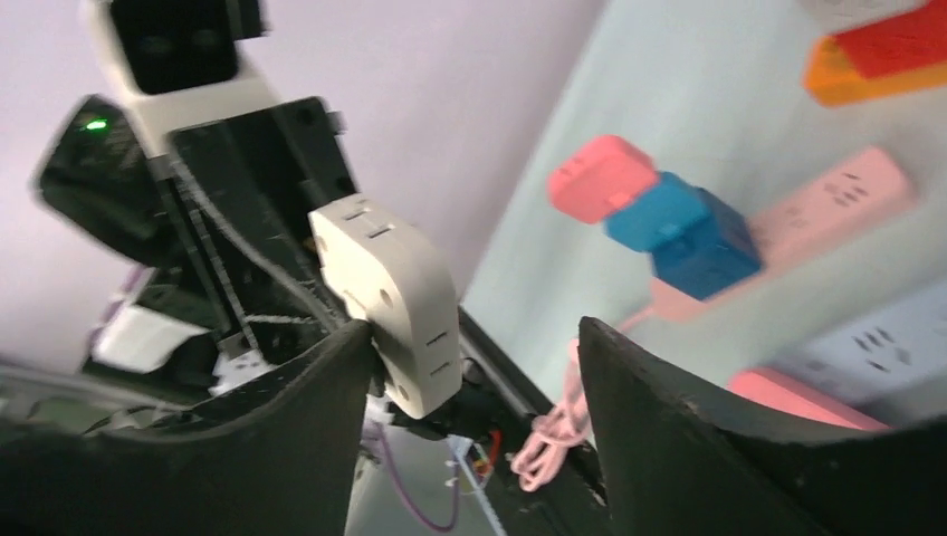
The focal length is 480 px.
To put a marker next to the grey-white power strip at x=882, y=352 on the side nearest the plug at x=606, y=173, should it go on the left or right of the grey-white power strip at x=882, y=352 in the photo?
Answer: left
If the plug at x=606, y=173 were nudged slightly to the right in the image, would the gap between it and the adaptor at x=385, y=273 in the photo shrink?
Answer: no
Suppose a robot drags the grey-white power strip at x=882, y=352 a little to the right. Relative to the image, is that away from the centre or toward the centre?
Answer: away from the centre
